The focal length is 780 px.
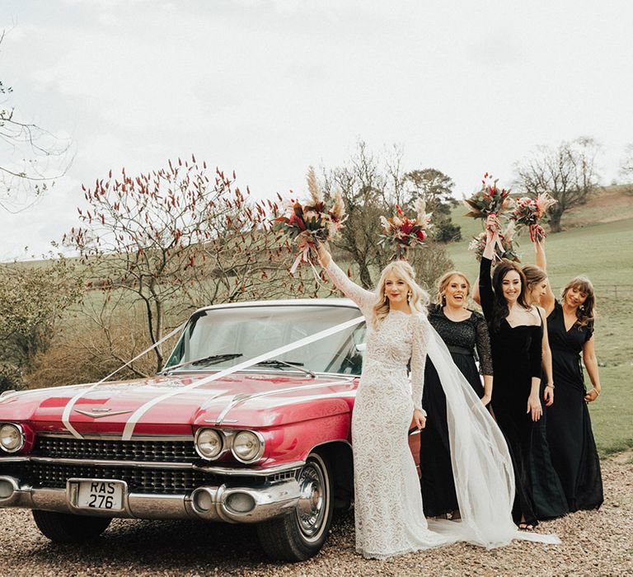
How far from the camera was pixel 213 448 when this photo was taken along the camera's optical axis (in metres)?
4.62

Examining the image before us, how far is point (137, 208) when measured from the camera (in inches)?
499

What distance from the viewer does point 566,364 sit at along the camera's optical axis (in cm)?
731

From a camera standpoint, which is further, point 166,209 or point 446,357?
point 166,209

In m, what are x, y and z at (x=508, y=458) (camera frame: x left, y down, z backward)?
(-1.55, 1.37, -6.25)

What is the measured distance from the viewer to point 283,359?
6.08 metres

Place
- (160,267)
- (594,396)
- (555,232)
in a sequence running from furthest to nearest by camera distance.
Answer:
(555,232), (160,267), (594,396)

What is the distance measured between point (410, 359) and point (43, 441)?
2675 millimetres

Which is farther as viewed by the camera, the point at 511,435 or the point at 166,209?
the point at 166,209

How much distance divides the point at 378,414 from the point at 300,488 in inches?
34.1

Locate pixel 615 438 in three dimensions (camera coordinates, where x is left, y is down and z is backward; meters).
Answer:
(-4.01, 2.01, -10.41)

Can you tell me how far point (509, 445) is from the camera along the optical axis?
6.51m

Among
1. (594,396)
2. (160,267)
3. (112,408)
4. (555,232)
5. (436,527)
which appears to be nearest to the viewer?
(112,408)

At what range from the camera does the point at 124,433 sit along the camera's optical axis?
480 cm

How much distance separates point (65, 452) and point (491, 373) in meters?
3.42

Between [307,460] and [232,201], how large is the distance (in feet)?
28.1

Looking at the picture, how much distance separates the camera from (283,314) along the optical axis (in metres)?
6.48

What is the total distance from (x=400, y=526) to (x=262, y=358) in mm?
1637

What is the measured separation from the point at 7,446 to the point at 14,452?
0.07 m

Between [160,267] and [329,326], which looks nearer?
[329,326]

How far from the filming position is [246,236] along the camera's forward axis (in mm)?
13062

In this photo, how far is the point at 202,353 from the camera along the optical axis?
651 cm

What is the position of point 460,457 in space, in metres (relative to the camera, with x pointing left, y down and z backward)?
(-1.12, 1.32, -6.04)
